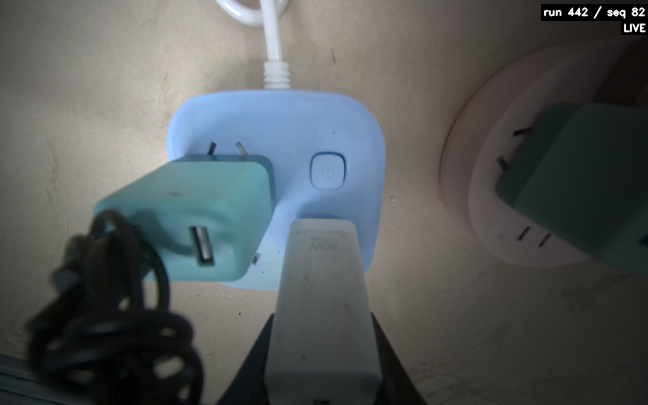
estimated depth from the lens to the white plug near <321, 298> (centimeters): 7.5
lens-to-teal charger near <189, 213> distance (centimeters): 6.3
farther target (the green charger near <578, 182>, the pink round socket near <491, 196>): pink round socket
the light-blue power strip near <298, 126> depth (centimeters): 9.4
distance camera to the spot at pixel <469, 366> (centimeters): 20.3
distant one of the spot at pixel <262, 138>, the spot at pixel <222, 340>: spot at pixel <222, 340>
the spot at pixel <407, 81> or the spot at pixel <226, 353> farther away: spot at pixel <226, 353>
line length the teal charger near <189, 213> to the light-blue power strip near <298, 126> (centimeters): 5.2
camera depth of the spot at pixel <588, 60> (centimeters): 8.5
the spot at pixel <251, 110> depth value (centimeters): 9.2
